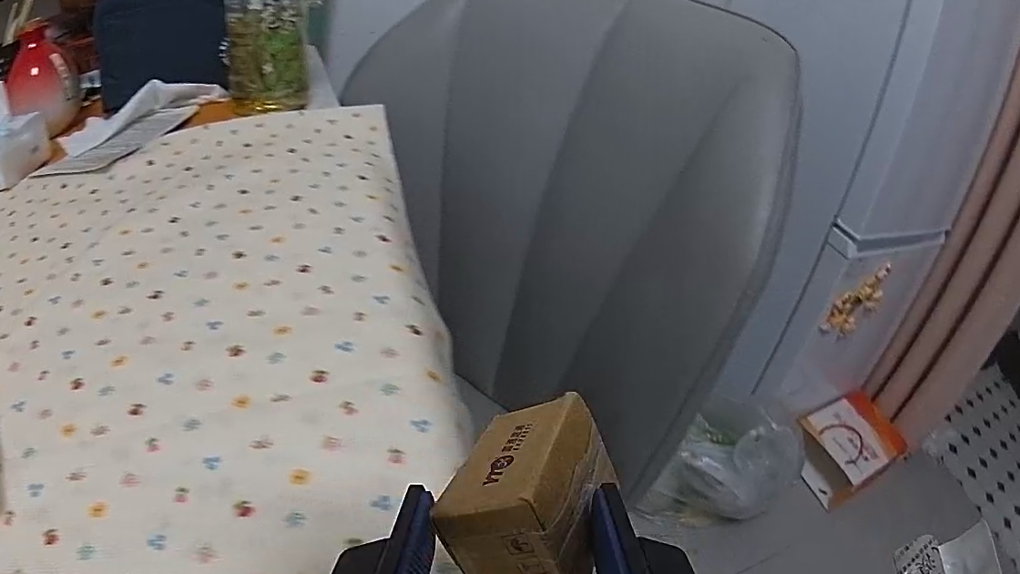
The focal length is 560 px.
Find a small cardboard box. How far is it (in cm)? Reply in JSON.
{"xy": [524, 506], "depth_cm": 10.2}
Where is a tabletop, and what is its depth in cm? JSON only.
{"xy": [146, 369], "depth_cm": 23.0}
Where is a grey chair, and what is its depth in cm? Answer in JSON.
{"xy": [601, 187], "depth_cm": 47.2}
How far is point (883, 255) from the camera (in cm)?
83.7
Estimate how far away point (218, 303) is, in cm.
27.0
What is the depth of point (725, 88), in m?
0.37
